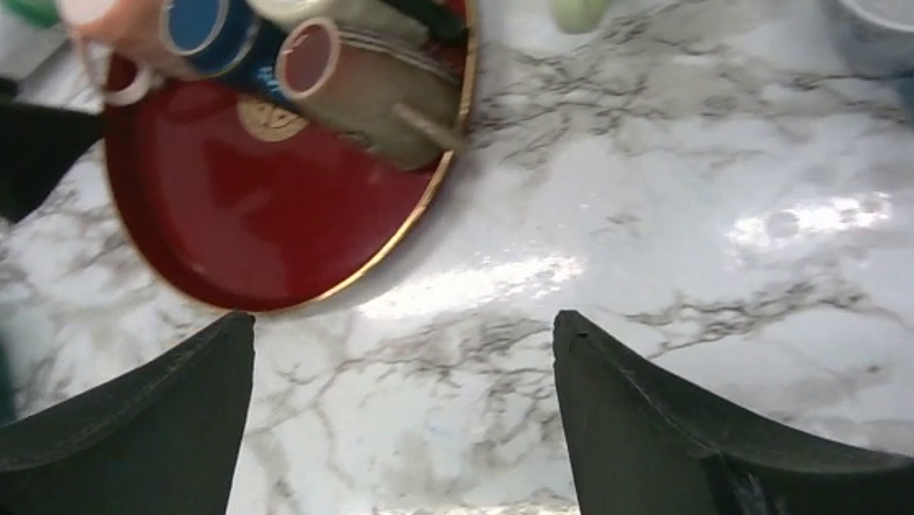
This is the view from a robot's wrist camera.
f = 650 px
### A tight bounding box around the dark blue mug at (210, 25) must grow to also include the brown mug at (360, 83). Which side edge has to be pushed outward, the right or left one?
right

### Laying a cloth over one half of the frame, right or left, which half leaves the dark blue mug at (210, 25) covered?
left

